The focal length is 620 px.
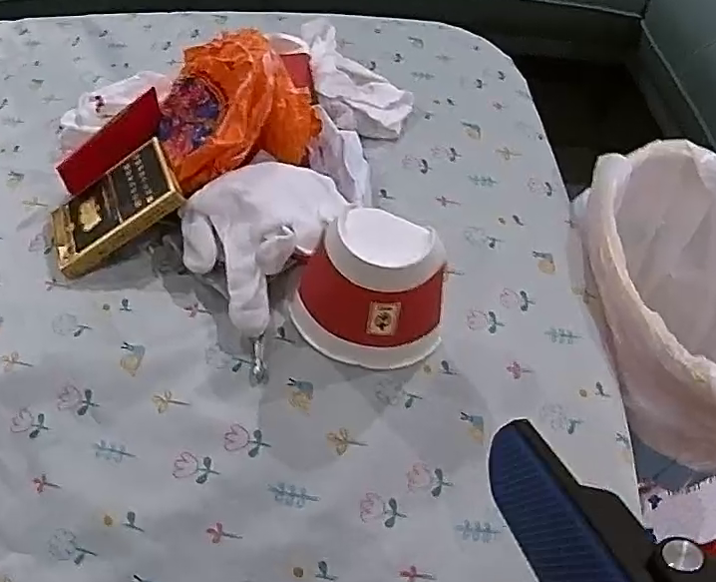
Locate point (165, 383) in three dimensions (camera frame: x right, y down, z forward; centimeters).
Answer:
(-10.6, 5.3, 32.6)

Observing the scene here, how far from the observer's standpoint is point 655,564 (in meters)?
0.076

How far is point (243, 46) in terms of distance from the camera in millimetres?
399

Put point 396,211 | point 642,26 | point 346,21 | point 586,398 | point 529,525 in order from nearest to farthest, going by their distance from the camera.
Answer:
point 529,525, point 586,398, point 396,211, point 346,21, point 642,26

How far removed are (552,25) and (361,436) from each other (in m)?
0.917

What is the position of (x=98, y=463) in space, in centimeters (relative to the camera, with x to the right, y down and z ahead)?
(-13.2, 9.3, 29.3)

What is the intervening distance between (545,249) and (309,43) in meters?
0.252

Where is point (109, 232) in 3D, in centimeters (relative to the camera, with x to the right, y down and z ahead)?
(-15.1, -3.5, 35.2)

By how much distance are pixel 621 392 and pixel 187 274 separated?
0.962ft

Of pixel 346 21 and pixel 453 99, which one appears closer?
pixel 453 99

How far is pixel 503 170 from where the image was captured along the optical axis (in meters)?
0.458

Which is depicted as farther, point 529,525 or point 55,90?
point 55,90

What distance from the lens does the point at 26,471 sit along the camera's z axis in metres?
0.282

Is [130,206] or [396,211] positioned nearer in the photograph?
[130,206]

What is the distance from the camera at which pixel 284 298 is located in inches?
14.49

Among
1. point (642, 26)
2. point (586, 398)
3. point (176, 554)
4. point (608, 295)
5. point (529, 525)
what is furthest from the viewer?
point (642, 26)

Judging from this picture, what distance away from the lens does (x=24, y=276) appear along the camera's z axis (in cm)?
35.8

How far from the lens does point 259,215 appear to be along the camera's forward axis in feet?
1.175

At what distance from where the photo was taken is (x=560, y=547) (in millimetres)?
92

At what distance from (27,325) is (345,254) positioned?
204mm

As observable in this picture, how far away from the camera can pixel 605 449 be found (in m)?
0.329

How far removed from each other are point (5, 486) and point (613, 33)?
44.15 inches

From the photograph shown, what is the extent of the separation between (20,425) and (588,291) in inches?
14.23
